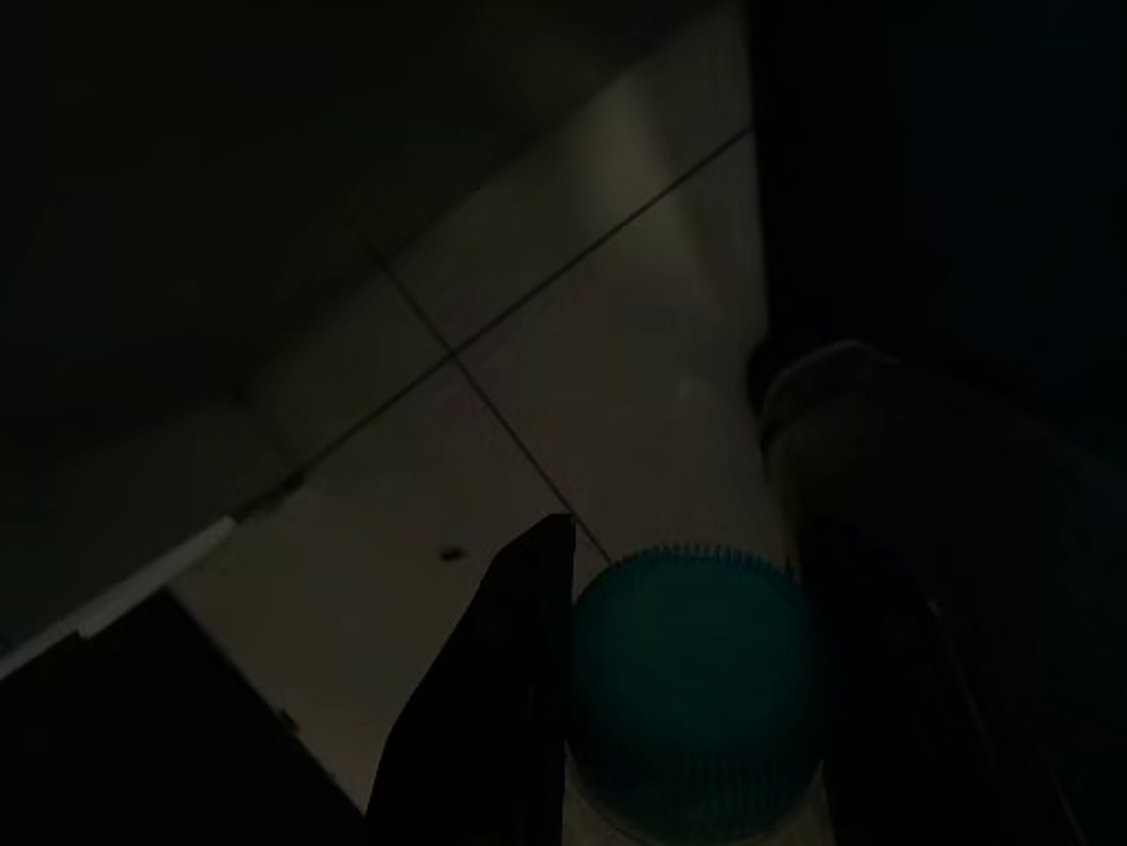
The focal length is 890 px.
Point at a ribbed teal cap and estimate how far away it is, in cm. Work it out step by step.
Position in the image: (694, 643)
Edge pixels: (570, 698), (818, 698)
Apparent size = 818 − 570 = 248 px
Actual size ≈ 2.4 cm
Depth = focal length × actual size / apparent size = 890 × 2.4 / 248 = 8.6 cm
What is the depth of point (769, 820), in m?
0.086
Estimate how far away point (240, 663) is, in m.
0.678
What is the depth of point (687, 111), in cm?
56.3
